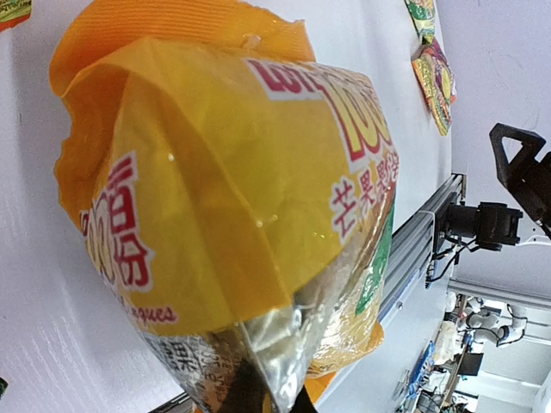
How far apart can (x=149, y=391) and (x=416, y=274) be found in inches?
15.44

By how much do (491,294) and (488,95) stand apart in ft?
1.707

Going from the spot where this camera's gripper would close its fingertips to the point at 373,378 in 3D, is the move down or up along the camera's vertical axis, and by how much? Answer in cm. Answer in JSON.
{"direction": "down", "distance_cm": 20.3}

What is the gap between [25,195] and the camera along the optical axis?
0.273 ft

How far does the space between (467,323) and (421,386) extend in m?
1.919

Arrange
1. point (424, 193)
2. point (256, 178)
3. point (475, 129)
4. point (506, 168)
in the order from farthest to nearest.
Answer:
1. point (475, 129)
2. point (424, 193)
3. point (506, 168)
4. point (256, 178)

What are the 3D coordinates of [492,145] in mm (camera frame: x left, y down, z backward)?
(-206, -51, -210)

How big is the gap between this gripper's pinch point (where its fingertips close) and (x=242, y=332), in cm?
4.2

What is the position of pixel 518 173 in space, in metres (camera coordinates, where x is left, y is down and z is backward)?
(-0.253, -0.029, -0.219)

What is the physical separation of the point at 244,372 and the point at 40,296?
3.52 inches

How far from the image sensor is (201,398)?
6.3cm

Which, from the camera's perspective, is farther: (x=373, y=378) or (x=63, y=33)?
(x=373, y=378)

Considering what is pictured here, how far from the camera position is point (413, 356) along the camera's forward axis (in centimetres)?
54.4

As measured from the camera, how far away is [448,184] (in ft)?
1.795

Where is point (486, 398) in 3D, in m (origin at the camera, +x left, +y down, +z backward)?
(-2.517, 2.256, -2.161)

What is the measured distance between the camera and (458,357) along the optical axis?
2.256 metres

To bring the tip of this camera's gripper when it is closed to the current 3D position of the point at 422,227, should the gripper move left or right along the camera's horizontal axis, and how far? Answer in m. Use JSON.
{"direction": "right", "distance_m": 0.234}

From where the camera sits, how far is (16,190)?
80mm

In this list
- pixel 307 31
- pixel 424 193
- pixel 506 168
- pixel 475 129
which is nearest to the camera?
pixel 307 31

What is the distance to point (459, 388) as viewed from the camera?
239.1 cm

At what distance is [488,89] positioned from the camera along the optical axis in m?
0.513

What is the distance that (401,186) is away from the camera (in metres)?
0.335

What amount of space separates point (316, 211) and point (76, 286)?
0.101 meters

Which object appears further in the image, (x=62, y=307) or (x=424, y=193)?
(x=424, y=193)

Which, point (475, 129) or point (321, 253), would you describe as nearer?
point (321, 253)

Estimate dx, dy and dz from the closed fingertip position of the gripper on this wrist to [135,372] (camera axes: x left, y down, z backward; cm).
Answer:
(6.6, 3.3, -2.7)

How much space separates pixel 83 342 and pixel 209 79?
0.394 ft
